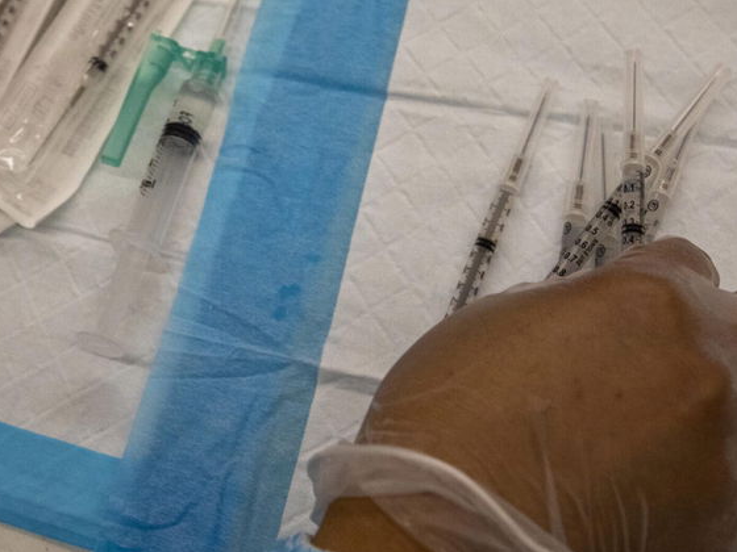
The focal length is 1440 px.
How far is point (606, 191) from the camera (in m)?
0.47
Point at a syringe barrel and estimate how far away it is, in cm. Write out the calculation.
Position in the image: (171, 166)
Edges: (142, 243), (199, 84)
Size in the image = sqrt((199 - 142)^2 + (243 - 84)^2) = 169 px
True size: about 5.8 cm
Depth = focal length * true size / size in the image = 1440 * 5.8 / 169 = 49.4 cm
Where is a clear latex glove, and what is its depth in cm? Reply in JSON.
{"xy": [581, 447], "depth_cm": 36.2}
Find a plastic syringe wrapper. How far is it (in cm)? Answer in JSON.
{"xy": [125, 9], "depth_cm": 51.3}
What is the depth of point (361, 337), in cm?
46.3
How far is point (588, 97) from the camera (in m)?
0.48
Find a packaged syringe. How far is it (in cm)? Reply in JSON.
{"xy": [0, 9], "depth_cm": 51.8}
